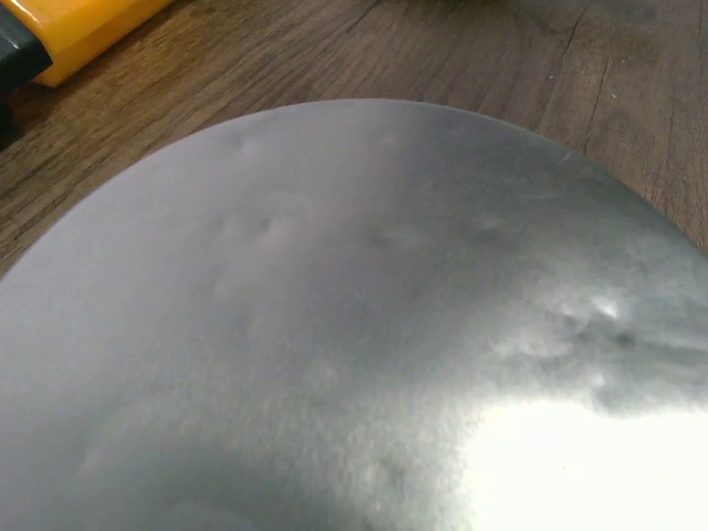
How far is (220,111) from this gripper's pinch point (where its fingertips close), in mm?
140

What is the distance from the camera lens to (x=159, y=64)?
196 millimetres

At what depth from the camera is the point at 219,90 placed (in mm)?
186

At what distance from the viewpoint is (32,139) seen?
6.43 inches

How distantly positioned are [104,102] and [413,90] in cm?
13.0

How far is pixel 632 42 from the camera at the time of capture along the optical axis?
0.718 feet

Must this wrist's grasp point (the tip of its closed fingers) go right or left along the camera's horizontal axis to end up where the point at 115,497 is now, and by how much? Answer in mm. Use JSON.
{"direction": "left", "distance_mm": 25}

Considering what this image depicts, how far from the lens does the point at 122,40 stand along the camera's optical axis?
208 mm

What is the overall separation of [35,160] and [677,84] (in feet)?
0.889

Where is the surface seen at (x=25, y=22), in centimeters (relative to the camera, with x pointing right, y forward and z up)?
(-10.8, 14.0, 8.0)

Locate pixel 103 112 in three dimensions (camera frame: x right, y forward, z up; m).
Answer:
(-0.104, 0.174, 0.064)

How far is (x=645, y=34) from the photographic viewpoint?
0.224 meters

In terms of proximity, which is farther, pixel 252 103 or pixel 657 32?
pixel 657 32

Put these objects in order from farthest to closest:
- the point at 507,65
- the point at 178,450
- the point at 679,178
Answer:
the point at 507,65, the point at 679,178, the point at 178,450

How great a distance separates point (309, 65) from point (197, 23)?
7.2 cm

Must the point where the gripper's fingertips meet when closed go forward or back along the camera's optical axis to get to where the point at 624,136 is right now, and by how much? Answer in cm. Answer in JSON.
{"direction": "forward", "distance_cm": 7.8}

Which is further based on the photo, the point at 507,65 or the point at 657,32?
the point at 657,32

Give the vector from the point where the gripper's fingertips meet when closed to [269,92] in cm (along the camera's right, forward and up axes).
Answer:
(-3.9, 9.0, 11.1)

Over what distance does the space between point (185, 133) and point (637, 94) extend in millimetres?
195

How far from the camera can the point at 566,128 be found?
0.573 feet

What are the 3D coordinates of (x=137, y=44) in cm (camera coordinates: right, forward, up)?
(-10.6, 20.6, 10.8)

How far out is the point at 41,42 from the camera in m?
0.144

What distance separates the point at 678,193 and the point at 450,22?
0.142 meters

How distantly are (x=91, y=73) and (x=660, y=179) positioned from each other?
0.785ft

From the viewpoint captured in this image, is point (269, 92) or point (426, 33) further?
point (426, 33)

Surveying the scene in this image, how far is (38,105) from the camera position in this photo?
0.576 feet

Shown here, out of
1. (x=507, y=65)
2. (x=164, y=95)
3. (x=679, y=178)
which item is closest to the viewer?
(x=679, y=178)
